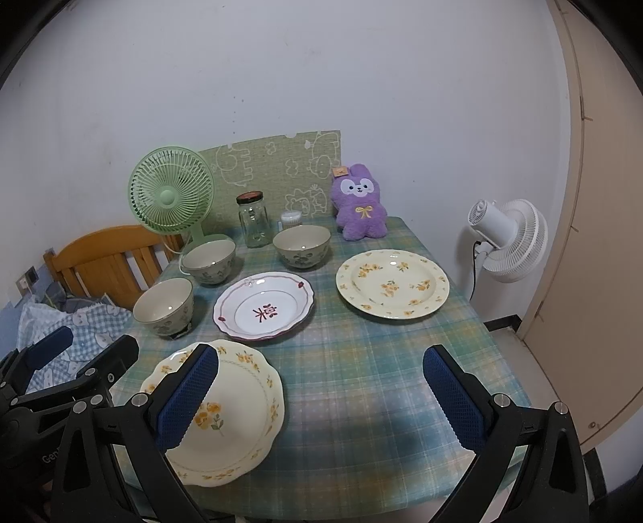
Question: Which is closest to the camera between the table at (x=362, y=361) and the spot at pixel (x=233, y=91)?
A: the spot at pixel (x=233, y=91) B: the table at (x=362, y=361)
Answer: B

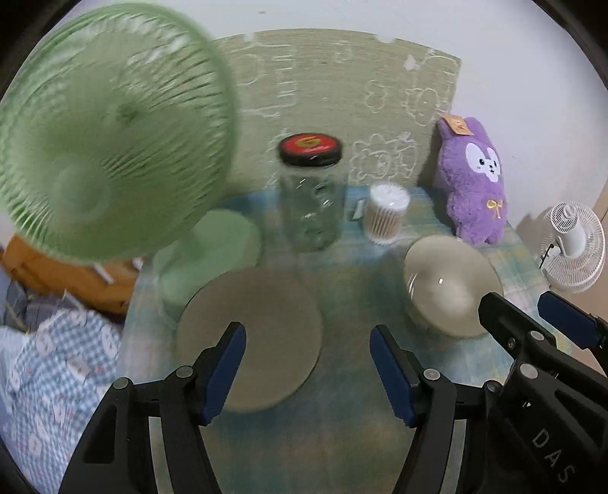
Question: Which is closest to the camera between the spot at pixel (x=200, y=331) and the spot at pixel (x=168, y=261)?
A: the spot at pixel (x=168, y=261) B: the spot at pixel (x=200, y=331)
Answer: B

